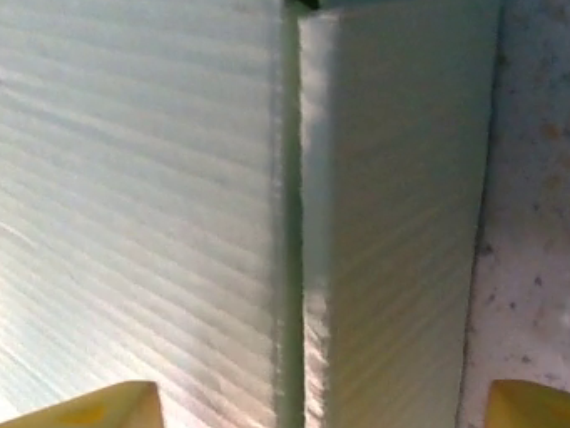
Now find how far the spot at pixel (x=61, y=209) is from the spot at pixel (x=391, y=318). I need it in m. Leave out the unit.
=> 0.060
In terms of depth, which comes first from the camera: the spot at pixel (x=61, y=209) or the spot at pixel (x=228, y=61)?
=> spot at pixel (x=228, y=61)
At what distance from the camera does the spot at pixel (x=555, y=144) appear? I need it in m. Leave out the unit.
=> 0.092
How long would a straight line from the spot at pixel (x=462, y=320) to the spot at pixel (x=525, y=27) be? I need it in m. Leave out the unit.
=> 0.048
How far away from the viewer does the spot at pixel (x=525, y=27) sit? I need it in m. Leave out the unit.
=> 0.090
